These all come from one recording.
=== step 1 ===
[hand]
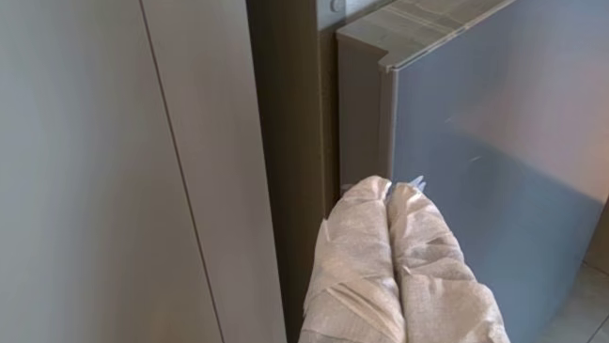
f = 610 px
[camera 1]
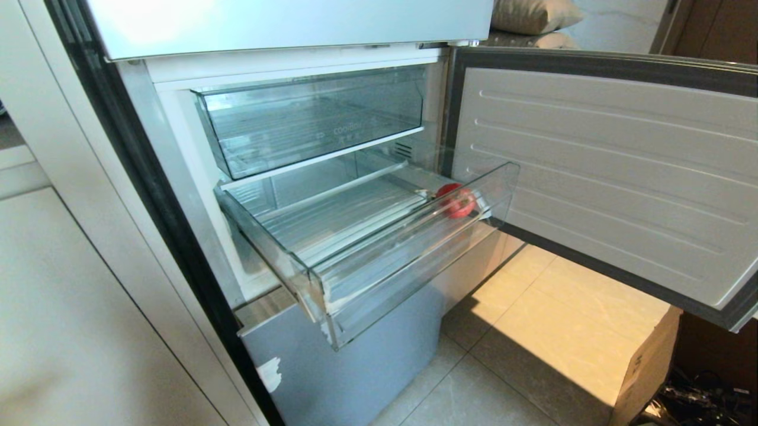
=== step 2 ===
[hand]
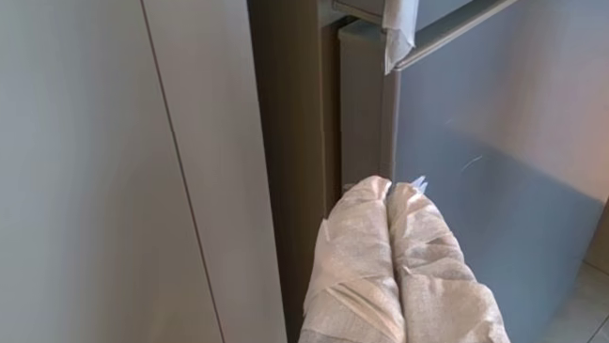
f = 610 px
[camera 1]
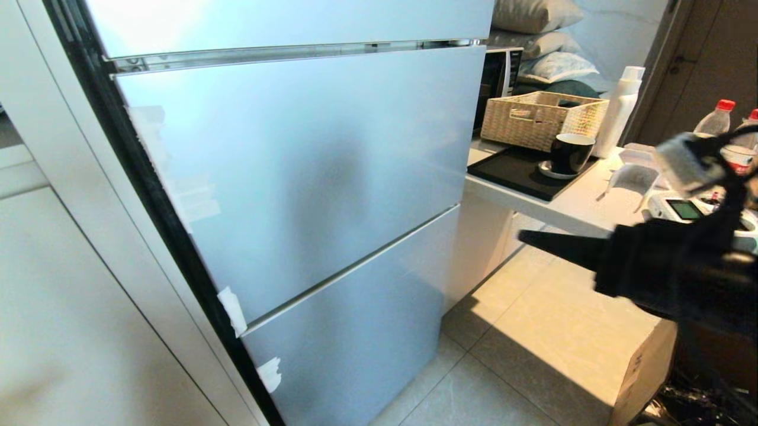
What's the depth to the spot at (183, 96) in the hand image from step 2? 36.9 cm.
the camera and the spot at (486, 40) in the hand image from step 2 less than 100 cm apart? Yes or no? Yes.
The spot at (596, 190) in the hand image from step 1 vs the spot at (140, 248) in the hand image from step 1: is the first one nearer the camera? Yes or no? No.
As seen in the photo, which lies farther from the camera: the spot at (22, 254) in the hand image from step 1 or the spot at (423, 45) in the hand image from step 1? The spot at (423, 45) in the hand image from step 1.
